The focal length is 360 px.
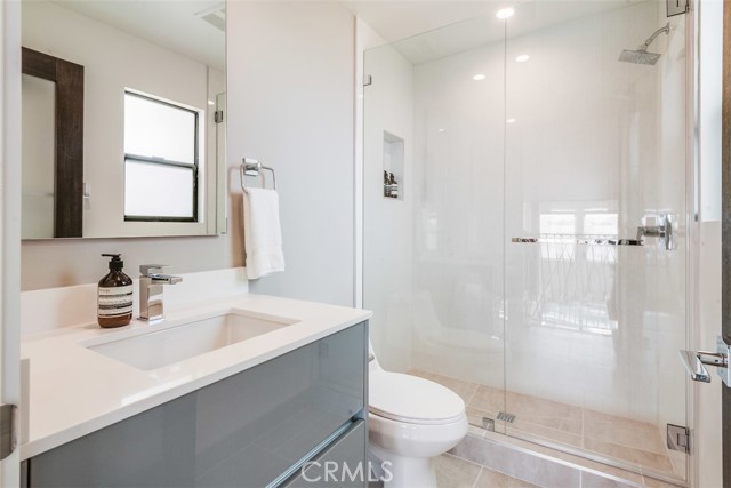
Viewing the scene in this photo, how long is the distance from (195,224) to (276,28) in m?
0.94

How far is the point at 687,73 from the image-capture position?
4.50ft

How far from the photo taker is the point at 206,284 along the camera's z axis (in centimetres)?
126

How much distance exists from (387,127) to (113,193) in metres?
1.72

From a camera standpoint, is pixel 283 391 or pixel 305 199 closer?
pixel 283 391

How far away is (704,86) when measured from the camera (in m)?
1.23

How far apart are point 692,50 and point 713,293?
0.89 metres

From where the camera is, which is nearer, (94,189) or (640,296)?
(94,189)

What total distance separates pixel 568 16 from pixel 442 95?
0.79 metres

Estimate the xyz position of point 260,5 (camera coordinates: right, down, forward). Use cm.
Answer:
(-43, -97, 145)

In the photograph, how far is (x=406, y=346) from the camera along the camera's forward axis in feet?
8.17

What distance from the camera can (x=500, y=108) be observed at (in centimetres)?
223

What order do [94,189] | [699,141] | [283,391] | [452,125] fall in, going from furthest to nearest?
[452,125] → [699,141] → [94,189] → [283,391]

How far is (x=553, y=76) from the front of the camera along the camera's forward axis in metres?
2.10

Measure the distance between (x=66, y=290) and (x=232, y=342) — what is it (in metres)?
0.46

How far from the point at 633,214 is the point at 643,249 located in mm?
196

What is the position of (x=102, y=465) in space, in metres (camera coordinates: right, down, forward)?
(-0.38, 0.32, 0.52)

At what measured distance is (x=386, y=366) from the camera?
234 cm

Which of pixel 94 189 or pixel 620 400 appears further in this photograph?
pixel 620 400

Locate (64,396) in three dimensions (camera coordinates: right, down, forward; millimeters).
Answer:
(-475, 240, 561)

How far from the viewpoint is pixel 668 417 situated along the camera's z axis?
1.64m

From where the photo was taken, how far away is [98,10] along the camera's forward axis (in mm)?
991

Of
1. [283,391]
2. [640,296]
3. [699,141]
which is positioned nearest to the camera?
[283,391]
